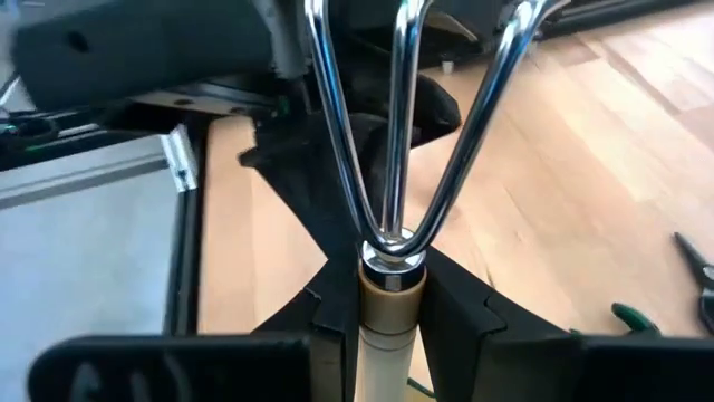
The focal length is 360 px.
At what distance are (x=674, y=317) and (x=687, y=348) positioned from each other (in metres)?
0.293

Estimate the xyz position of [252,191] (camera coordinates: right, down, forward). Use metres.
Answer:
(-0.104, -0.007, 0.368)

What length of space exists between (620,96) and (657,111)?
0.036 metres

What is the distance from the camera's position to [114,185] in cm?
158.9

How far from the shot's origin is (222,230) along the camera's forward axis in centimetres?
34.4

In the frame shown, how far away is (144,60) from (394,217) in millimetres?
73

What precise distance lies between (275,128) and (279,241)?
19.6cm

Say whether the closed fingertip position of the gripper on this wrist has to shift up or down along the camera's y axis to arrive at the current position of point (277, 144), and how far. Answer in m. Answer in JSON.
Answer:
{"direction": "up", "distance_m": 0.040}

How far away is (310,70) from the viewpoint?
14.0 centimetres

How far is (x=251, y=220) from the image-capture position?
13.62 inches

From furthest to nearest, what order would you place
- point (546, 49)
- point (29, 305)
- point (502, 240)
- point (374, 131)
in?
1. point (29, 305)
2. point (546, 49)
3. point (502, 240)
4. point (374, 131)

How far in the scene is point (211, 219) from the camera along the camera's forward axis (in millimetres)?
354

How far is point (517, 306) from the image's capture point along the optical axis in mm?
68

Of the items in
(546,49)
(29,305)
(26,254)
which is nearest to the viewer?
(546,49)

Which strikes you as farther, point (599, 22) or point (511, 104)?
point (599, 22)

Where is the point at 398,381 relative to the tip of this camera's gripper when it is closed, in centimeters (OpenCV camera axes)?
(0.3, 3.7, 0.1)

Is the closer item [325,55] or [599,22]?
[325,55]

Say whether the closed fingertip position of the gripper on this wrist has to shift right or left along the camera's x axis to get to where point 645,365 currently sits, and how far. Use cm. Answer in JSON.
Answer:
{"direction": "right", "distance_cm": 1.7}

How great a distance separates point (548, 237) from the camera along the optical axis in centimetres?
29.6

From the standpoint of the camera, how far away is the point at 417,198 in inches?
13.20

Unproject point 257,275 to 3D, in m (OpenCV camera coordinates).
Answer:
(-0.084, 0.065, 0.310)

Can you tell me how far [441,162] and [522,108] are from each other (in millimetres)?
117

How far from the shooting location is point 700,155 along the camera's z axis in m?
0.323

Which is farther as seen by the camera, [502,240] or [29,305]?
[29,305]

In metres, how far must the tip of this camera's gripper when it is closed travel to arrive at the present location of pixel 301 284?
0.204

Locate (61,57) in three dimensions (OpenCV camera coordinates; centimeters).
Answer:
(-7.6, -3.7, 9.3)

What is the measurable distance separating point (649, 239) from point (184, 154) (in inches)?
16.88
